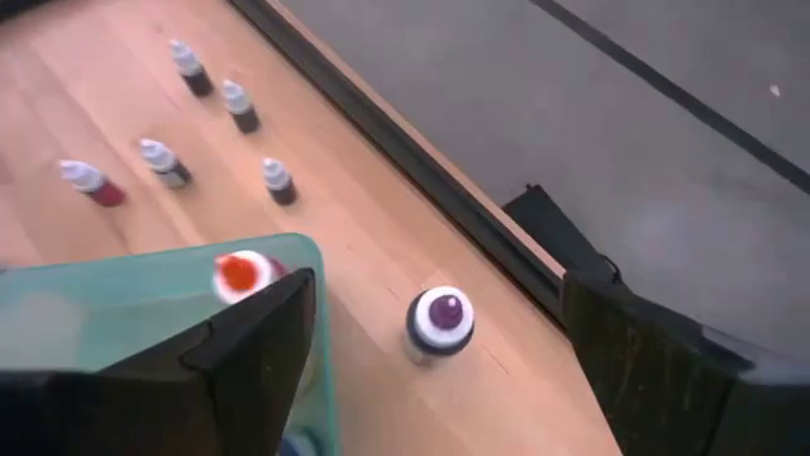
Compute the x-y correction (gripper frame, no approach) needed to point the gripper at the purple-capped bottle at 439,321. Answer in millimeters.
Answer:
right: 6 mm, then down: 49 mm
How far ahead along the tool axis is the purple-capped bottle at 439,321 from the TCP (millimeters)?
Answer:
65 mm
